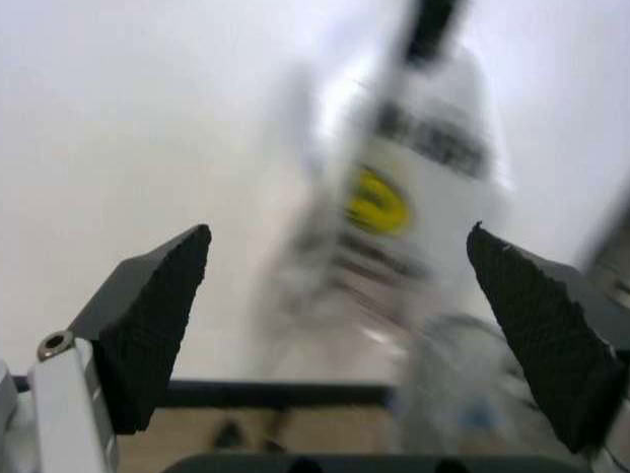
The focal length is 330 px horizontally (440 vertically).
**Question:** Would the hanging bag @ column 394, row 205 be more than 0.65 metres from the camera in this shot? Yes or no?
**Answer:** No

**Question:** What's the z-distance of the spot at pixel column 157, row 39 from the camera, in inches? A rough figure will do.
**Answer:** Around 13 inches

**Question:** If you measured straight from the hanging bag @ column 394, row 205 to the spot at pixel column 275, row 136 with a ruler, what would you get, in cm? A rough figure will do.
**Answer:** Around 17 centimetres

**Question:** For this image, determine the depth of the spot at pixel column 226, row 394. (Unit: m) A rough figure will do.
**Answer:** Around 0.58 metres

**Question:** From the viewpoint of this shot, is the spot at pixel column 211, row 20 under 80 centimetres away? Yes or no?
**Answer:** Yes

